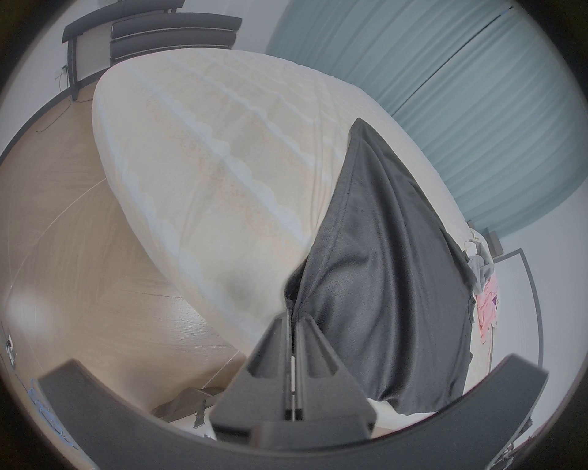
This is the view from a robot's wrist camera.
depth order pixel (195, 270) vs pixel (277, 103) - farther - Pixel (277, 103)
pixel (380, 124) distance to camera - 17.7 inches
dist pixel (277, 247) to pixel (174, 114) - 6.5 inches
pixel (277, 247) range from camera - 4.3 inches
